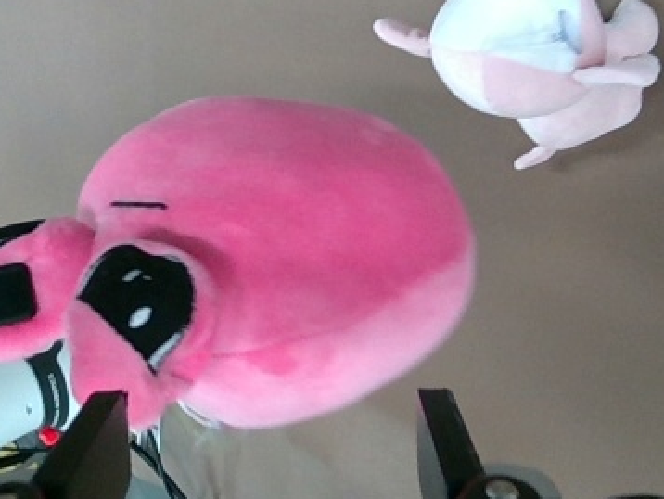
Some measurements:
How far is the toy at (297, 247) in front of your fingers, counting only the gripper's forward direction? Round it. 8 centimetres.
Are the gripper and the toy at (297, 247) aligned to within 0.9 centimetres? No.
